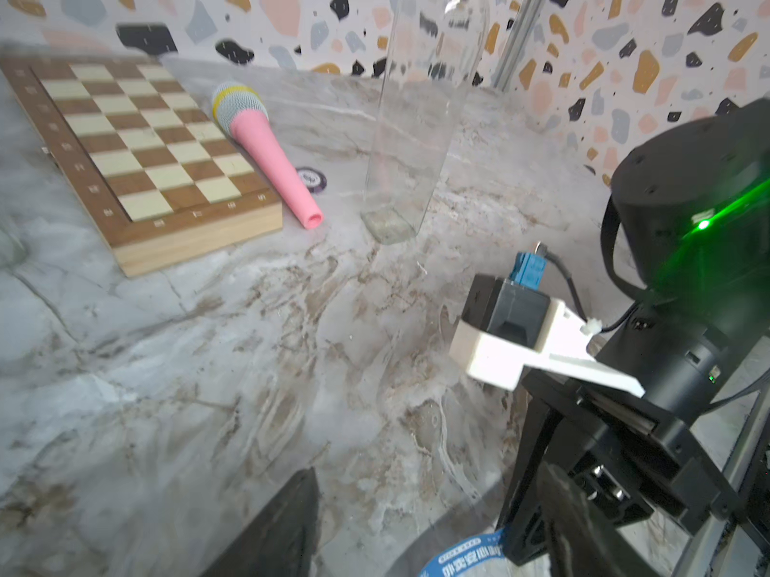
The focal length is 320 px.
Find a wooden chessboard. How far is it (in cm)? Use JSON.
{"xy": [173, 195], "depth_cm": 25.3}
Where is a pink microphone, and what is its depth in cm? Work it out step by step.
Pixel: (241, 115)
Endpoints: (218, 86), (318, 206)
Size in pixels = sqrt((318 - 218)^2 + (206 - 86)^2) = 156 px
True size: about 15.2 cm
Depth = focal length * true size / size in pixels = 320 * 15.2 / 156 = 31.2 cm
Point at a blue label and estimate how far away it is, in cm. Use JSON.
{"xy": [481, 547], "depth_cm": 18.3}
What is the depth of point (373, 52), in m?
0.573
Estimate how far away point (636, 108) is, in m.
0.598
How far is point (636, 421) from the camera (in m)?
0.152
